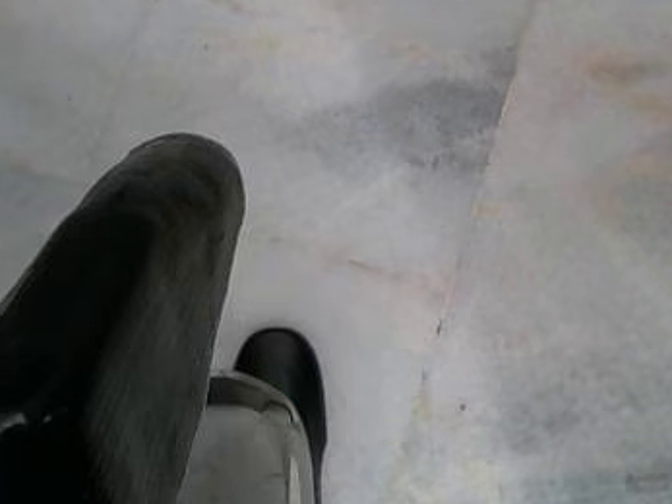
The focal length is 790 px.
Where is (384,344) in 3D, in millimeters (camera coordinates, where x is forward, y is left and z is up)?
(630, -40, -73)

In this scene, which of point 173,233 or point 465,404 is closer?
point 173,233

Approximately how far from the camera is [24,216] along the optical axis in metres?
0.639

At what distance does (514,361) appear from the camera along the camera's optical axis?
63.9cm

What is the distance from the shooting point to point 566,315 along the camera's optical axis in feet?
2.128

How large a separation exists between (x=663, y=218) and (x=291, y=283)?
327 millimetres

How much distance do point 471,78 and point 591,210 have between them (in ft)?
0.507

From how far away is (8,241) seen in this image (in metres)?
0.638

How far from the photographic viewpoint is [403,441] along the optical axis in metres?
0.634

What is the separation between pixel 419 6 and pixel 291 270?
257mm

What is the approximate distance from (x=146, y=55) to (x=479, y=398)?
1.306 ft

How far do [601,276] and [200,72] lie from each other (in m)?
0.382

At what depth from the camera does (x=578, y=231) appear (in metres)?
0.651

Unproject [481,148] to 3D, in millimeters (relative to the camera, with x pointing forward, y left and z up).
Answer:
(657, -126, 90)

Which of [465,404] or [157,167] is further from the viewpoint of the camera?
[465,404]

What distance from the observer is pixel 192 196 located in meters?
0.086

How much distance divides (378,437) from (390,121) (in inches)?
10.29

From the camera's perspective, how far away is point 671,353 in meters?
0.645

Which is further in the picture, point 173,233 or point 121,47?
point 121,47

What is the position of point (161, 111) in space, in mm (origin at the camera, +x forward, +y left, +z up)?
(646, 145, 119)

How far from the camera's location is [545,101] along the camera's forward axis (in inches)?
26.22
